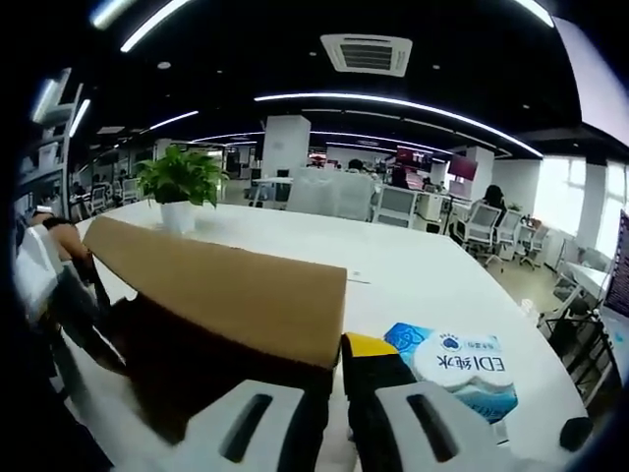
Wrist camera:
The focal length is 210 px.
Query: The spot at pixel column 314, row 152 or the spot at pixel column 469, row 330: which one is farther away from the camera?
Result: spot at pixel column 314, row 152
Query: The spot at pixel column 397, row 267 or the spot at pixel column 418, row 243: which one is farther away from the camera?
Result: spot at pixel column 418, row 243
Query: The spot at pixel column 289, row 135 or the spot at pixel column 408, row 103: which one is farther away from the camera?
Result: spot at pixel column 289, row 135
Query: Need depth of the spot at pixel column 395, row 207 from the camera. [m] Roughly is fine. Number only.
Result: 2.4
Query: Find the distance between the spot at pixel column 397, row 267 and the spot at pixel column 469, row 330. [m] Roughly is fine. Number only.
Result: 0.3
Query: how far is it the spot at pixel column 418, row 243 to the spot at pixel column 289, row 135
[m] Roughly is fine. Number only.
Result: 5.3
